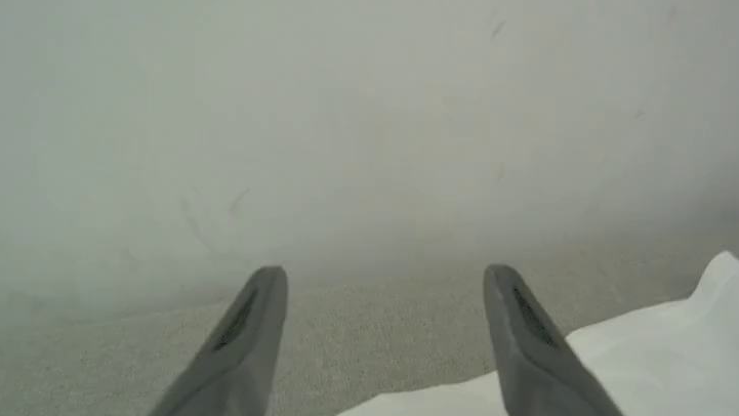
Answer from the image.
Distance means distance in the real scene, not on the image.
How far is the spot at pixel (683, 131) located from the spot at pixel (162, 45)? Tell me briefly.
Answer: Straight line: 17.1 inches.
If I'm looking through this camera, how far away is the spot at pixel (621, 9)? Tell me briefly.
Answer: Depth: 13.9 inches.
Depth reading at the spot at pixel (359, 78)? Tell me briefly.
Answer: 14.3 inches or so.
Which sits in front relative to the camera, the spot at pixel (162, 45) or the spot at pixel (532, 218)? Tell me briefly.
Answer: The nearer one is the spot at pixel (162, 45).
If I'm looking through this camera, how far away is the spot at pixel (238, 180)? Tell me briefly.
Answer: Estimated at 16.0 inches.
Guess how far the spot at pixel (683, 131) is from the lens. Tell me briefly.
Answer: 17.3 inches from the camera.
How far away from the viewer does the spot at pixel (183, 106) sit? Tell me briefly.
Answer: Around 14.1 inches.
